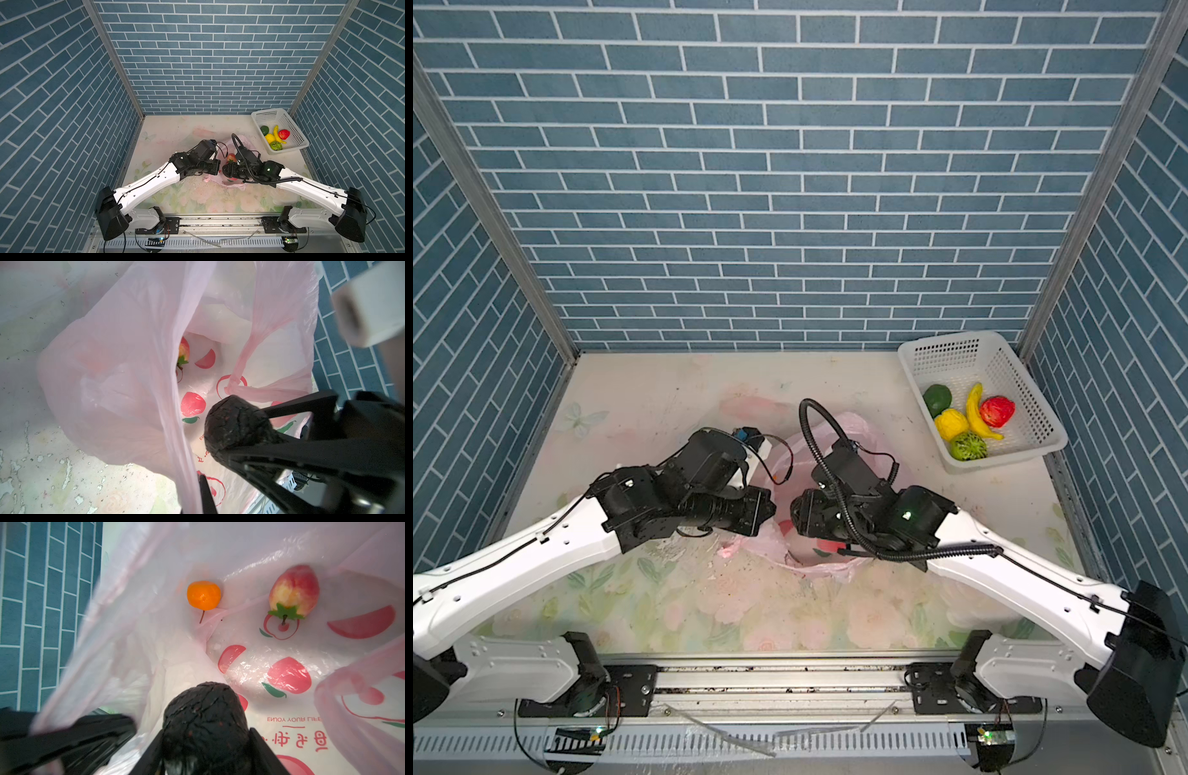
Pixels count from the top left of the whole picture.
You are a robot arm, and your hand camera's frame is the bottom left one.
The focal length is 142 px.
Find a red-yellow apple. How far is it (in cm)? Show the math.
Pixel: (293, 590)
Edges: (277, 579), (311, 610)
Apparent size = √((311 - 277)² + (610 - 579)²) = 46 px
Physical size ≈ 5.8 cm
Distance = focal length · physical size / apparent size = 142 · 5.8 / 46 = 17.9 cm
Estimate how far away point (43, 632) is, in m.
0.464
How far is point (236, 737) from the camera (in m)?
0.073
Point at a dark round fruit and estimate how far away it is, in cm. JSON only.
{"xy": [206, 714], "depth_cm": 7.7}
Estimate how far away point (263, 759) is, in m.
0.069
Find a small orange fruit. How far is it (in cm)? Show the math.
Pixel: (203, 595)
Edges: (191, 606), (220, 590)
Apparent size = √((220 - 191)² + (606 - 590)²) = 33 px
Physical size ≈ 5.7 cm
Distance = focal length · physical size / apparent size = 142 · 5.7 / 33 = 24.5 cm
